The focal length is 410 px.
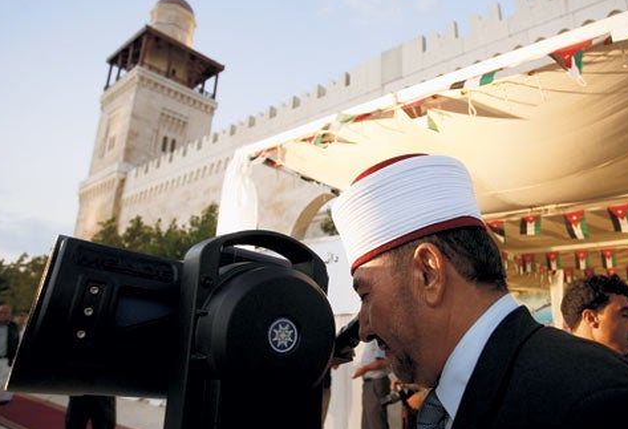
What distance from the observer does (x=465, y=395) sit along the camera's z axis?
30.6 inches

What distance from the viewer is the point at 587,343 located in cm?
72

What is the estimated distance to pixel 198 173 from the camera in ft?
77.7

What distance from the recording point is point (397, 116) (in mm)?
3824

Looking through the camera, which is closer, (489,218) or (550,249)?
(489,218)

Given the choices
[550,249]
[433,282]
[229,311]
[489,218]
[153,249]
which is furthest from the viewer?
[153,249]

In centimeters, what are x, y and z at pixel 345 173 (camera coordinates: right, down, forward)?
(42, -54, 538)

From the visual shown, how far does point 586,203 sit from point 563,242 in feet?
6.88

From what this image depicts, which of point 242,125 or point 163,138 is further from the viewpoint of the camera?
point 163,138

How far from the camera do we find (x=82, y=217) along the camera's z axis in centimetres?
3409

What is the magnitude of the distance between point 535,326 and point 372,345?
4.41 metres

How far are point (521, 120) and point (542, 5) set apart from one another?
10.2m

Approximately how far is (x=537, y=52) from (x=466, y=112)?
98 centimetres

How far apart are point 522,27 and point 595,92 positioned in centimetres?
1016

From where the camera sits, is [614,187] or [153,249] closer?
[614,187]

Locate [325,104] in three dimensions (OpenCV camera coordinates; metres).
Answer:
(0.49, -4.46, 16.45)

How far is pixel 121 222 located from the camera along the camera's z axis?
29917 mm

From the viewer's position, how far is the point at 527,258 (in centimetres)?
792

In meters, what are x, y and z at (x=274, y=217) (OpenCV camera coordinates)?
(-1.62, 0.08, 17.39)

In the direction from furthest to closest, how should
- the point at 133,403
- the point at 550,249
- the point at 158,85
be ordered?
the point at 158,85 → the point at 133,403 → the point at 550,249

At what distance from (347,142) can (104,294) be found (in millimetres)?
3967

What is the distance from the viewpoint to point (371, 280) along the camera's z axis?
1.04 m

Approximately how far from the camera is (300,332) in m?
0.88
